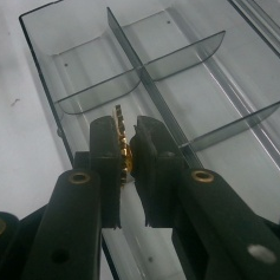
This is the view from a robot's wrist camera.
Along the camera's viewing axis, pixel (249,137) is 17 centimeters out.
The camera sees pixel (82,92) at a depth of 16 centimeters.
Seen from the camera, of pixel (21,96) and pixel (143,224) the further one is pixel (21,96).
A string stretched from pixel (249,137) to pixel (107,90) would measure 10 centimeters.
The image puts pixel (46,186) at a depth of 16 centimeters.
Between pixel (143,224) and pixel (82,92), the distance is 9 centimeters.
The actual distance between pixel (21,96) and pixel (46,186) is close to 8 centimeters.
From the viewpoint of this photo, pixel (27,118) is 18 centimeters away.
